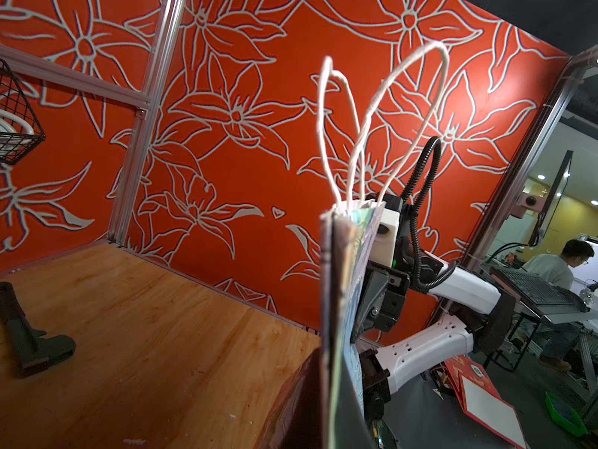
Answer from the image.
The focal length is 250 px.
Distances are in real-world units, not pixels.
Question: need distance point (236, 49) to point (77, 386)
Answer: 29.5 inches.

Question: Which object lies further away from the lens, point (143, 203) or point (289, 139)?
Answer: Point (143, 203).

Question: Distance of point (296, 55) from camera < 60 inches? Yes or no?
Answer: Yes.

